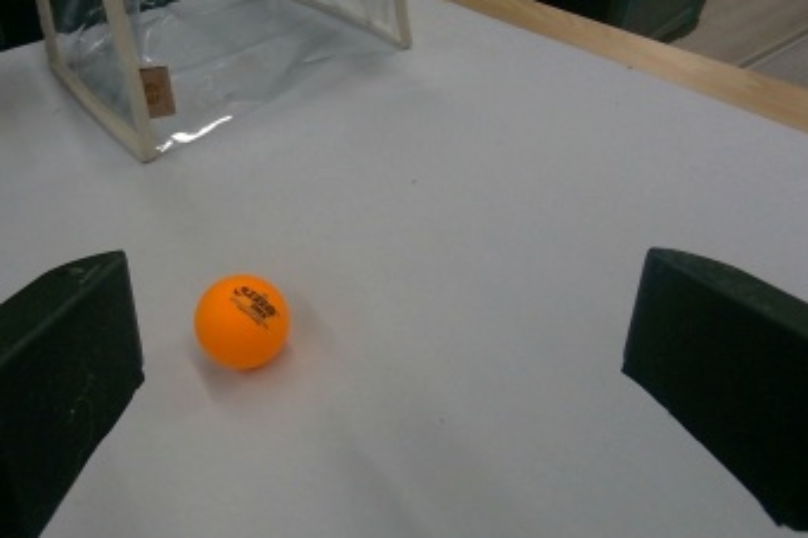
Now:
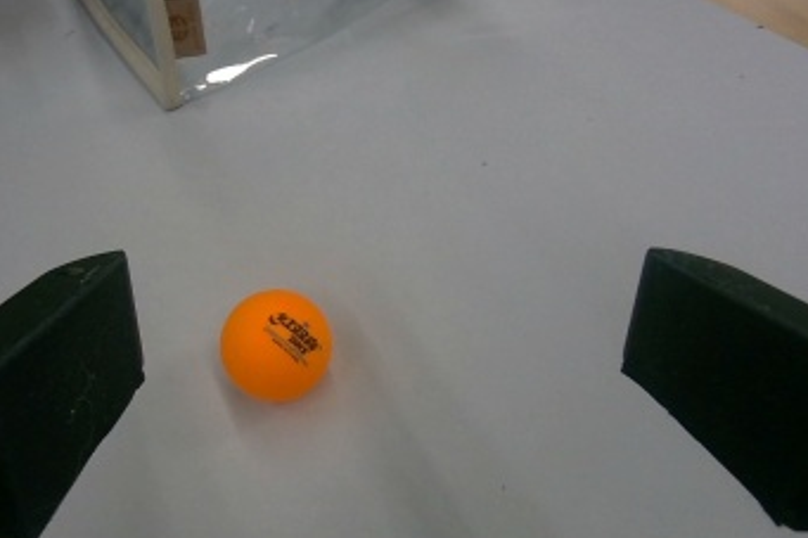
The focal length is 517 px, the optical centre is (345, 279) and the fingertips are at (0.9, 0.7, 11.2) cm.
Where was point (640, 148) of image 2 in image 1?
[548, 164]
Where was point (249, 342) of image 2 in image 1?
[218, 313]
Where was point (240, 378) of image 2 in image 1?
[212, 347]
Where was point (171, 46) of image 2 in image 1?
[146, 108]
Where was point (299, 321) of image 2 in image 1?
[259, 292]
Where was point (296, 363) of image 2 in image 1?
[257, 326]
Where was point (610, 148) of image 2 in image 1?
[522, 165]
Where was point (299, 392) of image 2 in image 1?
[263, 357]
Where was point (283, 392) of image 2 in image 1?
[248, 357]
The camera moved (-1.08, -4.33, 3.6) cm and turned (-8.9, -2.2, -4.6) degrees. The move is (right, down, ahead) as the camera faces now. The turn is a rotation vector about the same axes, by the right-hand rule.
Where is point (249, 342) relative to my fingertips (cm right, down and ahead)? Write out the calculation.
Same point in image 1: (218, 313)
Lens distortion: small
With the camera's turn undone = (218, 313) rotated by (8.9, 2.2, 4.6) degrees = (239, 223)
Disparity in y = 223 - 342 = -119 px
Pixels from centre = 223 - 279 = -56 px
Depth = (focal length * move down - pixels from centre * move ahead) / disparity = (517 * (-4.33) - (-56) * 3.6) / (-119) = (-2238.61 - (-201.6)) / (-119) = -2037.01 / (-119) = 17.1 cm
Right of the camera = (x - centre x) * depth / focal length = (249 - 345) * 17.1 / 517 = -3.2 cm
Down from the camera = (y - centre y) * depth / focal length = (342 - 279) * 17.1 / 517 = 2.1 cm
From the fingertips = (right, down, depth) - fingertips = (-3.2, 2.1, 17.1) - (0.9, 0.7, 11.2) = (-4.1, 1.4, 5.9) cm
Between the fingers? no
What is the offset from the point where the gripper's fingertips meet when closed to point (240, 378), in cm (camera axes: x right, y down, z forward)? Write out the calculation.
Same point in image 1: (212, 347)
Lens distortion: small
With the camera's turn undone = (212, 347) rotated by (8.9, 2.2, 4.6) degrees = (232, 256)
Disparity in y = 256 - 378 = -122 px
Pixels from centre = 256 - 279 = -23 px
Depth = (focal length * move down - pixels from centre * move ahead) / disparity = (517 * (-4.33) - (-23) * 3.6) / (-122) = (-2238.61 - (-82.8)) / (-122) = -2155.81 / (-122) = 17.7 cm
Right of the camera = (x - centre x) * depth / focal length = (240 - 345) * 17.7 / 517 = -3.6 cm
Down from the camera = (y - centre y) * depth / focal length = (378 - 279) * 17.7 / 517 = 3.4 cm
From the fingertips = (right, down, depth) - fingertips = (-3.6, 3.4, 17.7) - (0.9, 0.7, 11.2) = (-4.5, 2.7, 6.5) cm
Between the fingers? no
